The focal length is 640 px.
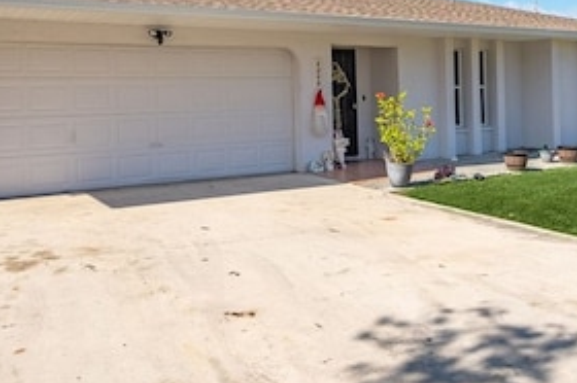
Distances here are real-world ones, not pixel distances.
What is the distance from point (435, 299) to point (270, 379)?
1682 millimetres

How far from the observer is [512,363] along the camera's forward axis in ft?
12.0

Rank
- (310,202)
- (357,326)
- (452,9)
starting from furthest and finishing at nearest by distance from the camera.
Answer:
(452,9)
(310,202)
(357,326)

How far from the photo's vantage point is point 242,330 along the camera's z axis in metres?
4.37

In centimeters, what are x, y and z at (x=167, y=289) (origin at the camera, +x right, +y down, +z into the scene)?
(-93, 74, 530)

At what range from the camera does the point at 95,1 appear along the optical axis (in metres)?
8.41

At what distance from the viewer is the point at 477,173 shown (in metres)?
10.8

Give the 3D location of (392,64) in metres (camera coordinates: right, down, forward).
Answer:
(2.09, -2.54, 12.40)

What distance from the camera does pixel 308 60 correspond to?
11463mm

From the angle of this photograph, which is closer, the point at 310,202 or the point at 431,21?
the point at 310,202

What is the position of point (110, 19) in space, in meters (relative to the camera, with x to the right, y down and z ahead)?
(-2.62, -2.56, 9.39)

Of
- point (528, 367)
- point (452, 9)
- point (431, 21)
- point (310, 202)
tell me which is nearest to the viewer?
point (528, 367)

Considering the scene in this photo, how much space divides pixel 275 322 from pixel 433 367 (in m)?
1.22

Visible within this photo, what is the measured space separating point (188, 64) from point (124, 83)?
111 cm

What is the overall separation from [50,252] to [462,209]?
4.81 metres

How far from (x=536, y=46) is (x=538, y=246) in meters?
9.17

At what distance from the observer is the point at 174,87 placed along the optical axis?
10.7 m

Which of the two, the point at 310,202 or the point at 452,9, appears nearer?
the point at 310,202

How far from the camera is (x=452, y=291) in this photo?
195 inches

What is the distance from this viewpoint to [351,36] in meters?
11.8

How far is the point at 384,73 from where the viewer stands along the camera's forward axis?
1265cm

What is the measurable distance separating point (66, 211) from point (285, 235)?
331cm

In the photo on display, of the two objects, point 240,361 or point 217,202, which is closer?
point 240,361
